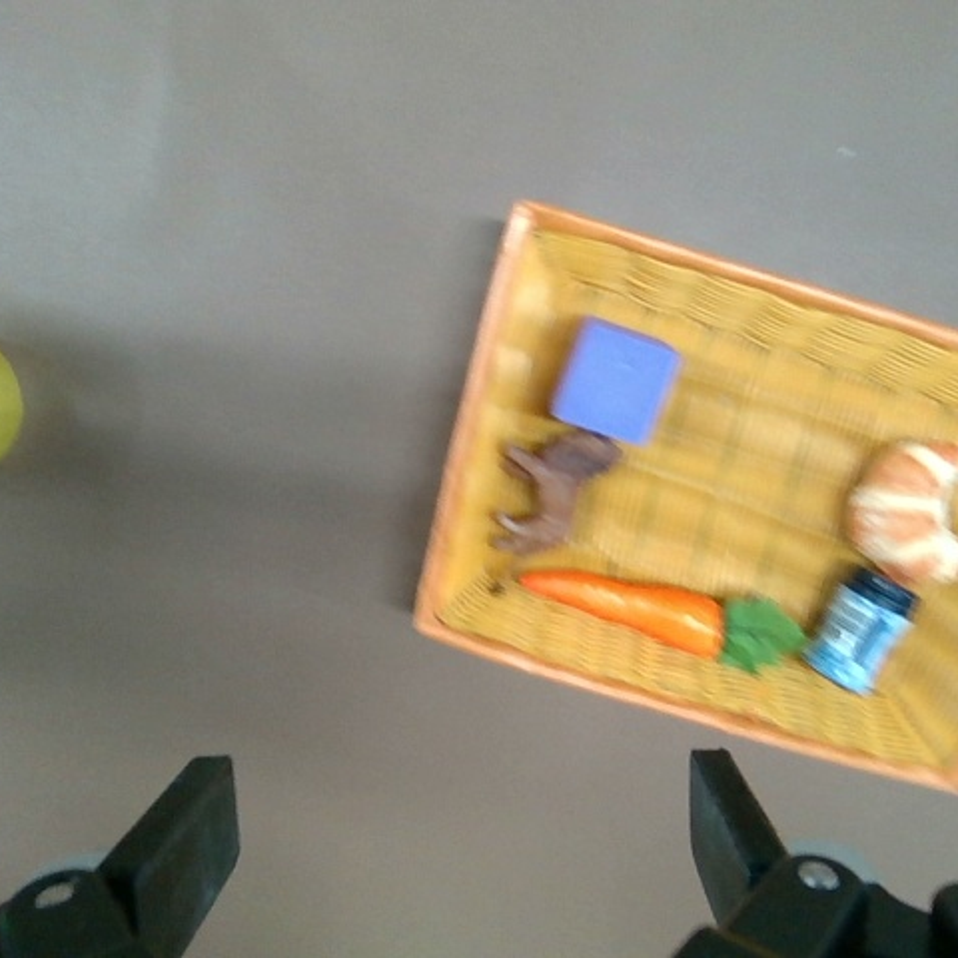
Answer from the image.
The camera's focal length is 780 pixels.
The lateral offset of the yellow basket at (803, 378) from the gripper fingertips is 0.209 meters right.
Along the gripper's pointing direction, the yellow basket lies ahead of the fingertips by 0.373 meters.
